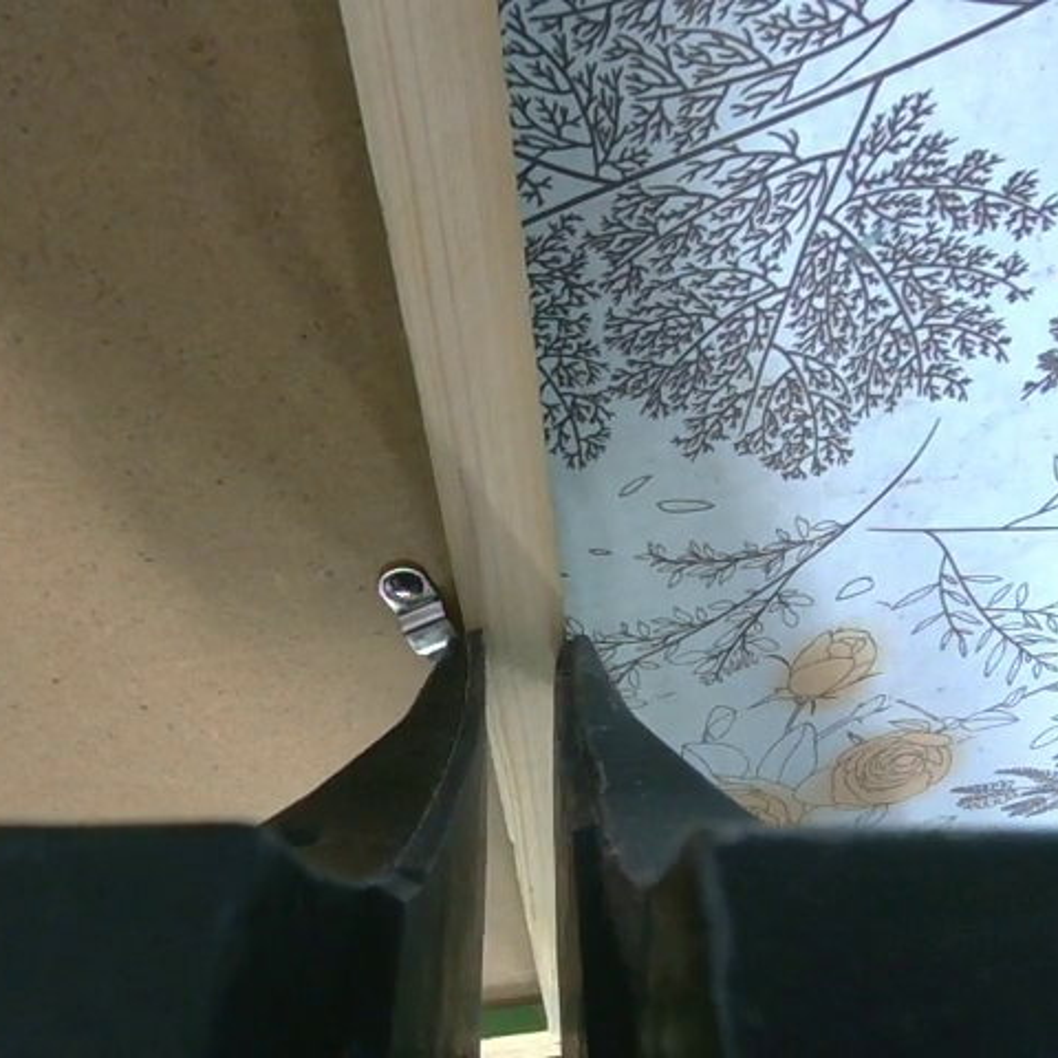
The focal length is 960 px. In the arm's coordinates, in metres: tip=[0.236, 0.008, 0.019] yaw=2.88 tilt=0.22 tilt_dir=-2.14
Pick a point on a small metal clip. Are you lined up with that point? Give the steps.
Small metal clip: at (404, 585)
Going straight down, the gripper lands at: (516, 598)
Offset right in the picture ≈ -0.017 m
Offset up in the picture ≈ 0.007 m
Picture right, in the arm's axes = (cos(yaw), sin(yaw)) = (cos(2.88), sin(2.88)) = (-0.966, 0.259)
Picture up, in the arm's axes = (-sin(yaw), cos(yaw)) = (-0.259, -0.966)
Move = offset right × picture right + offset up × picture up = -0.017 × (-0.966, 0.259) + 0.007 × (-0.259, -0.966) = (0.015, -0.011) m
New position = tip + move = (0.236, 0.008) + (0.015, -0.011) = (0.251, -0.003) m
Length of the move = √(0.015² + (-0.011)²) = 0.019 m
Lined up (within 0.02 m)? 0.019 < 0.02, so yes
